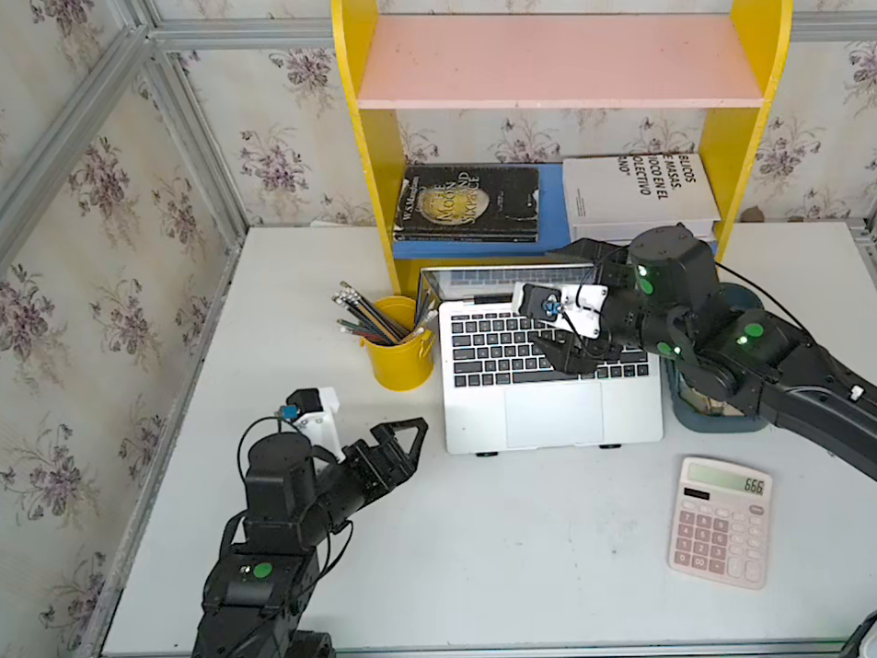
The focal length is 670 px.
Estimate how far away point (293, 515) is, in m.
0.622
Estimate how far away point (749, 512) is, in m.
0.868
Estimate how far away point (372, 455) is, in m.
0.712
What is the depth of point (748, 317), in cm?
59.3
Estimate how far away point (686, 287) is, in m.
0.560
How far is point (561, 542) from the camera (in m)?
0.867
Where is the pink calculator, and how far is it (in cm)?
(719, 527), 85.9 cm
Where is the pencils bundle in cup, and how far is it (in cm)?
(363, 319), 93.8 cm
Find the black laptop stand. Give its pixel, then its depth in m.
(485, 454), 0.930 m
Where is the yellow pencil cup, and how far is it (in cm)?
(407, 364), 96.4 cm
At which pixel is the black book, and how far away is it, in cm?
(500, 204), 103.6 cm
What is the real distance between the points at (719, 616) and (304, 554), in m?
0.510
